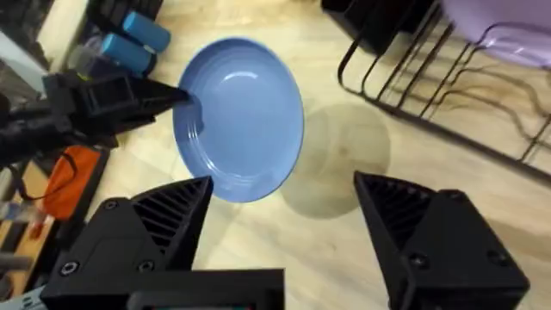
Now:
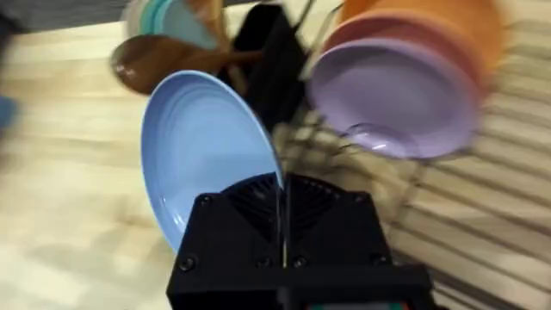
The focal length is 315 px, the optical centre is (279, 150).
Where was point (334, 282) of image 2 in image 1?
on the gripper
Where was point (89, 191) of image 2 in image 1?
hidden
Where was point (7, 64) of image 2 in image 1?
[166, 5]
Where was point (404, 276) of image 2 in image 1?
on the gripper
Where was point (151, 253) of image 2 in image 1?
hidden
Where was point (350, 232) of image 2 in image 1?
on the gripper
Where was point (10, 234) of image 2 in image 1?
[157, 134]
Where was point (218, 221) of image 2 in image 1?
on the gripper
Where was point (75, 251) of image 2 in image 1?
hidden
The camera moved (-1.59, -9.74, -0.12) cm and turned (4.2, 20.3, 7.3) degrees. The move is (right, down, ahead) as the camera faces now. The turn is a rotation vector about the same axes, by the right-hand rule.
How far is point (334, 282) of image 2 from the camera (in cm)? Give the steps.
Same point in image 1: it moves with the camera, so can't triangulate
Depth ≈ 10.7 cm
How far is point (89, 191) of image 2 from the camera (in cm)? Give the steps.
Same point in image 1: hidden, so can't triangulate
Depth ≈ 58.4 cm
